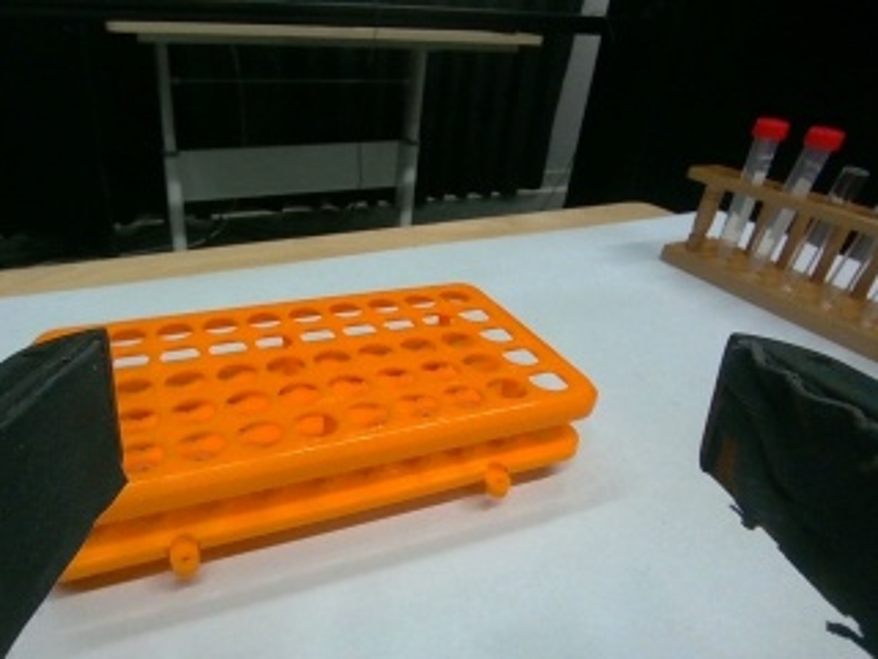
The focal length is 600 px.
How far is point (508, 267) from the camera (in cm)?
51.2
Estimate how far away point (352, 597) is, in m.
0.227
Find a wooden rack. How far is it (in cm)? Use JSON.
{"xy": [860, 322], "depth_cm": 42.2}
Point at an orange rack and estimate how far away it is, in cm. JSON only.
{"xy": [316, 410], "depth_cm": 24.8}
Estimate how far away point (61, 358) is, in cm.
7.7
